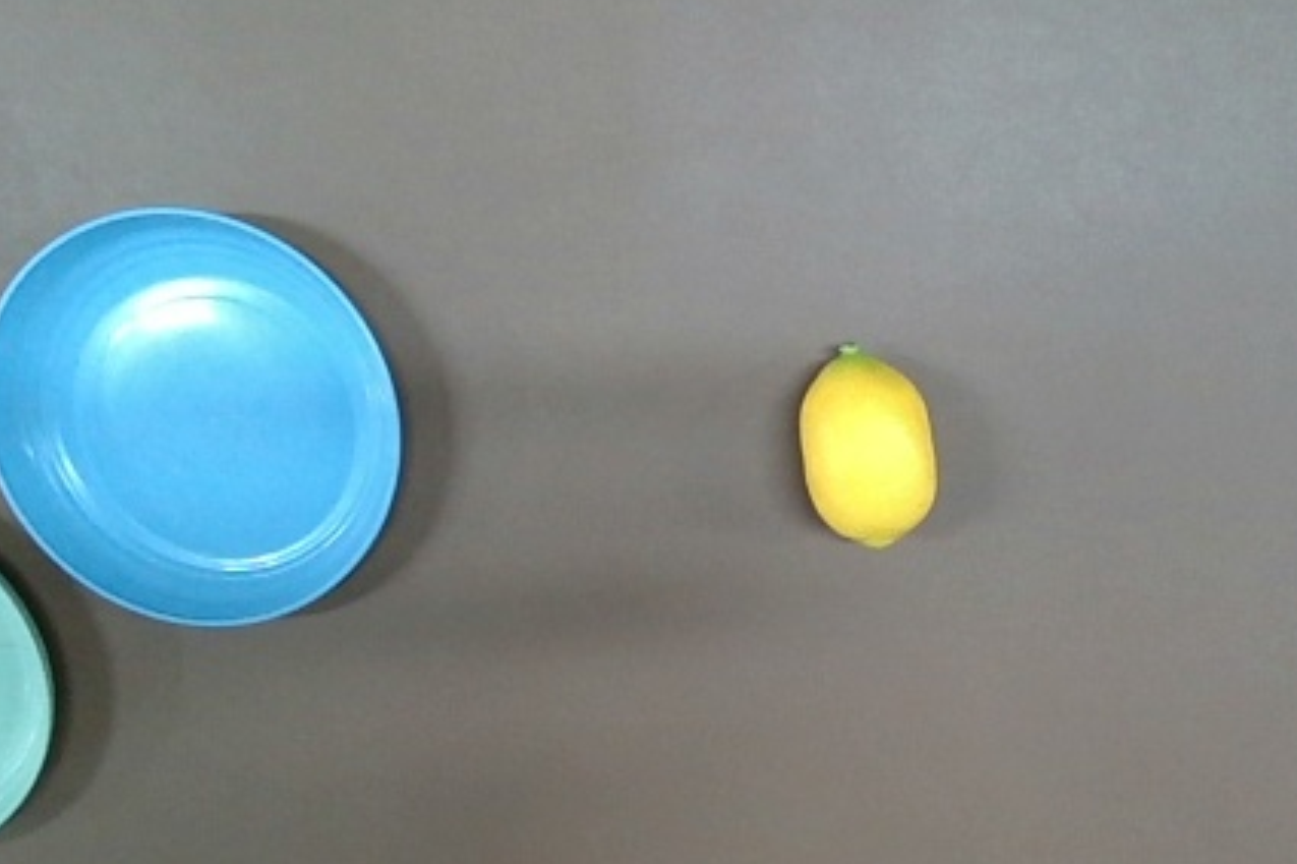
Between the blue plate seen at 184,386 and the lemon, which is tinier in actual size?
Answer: the lemon
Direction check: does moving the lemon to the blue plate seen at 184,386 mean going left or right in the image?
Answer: left
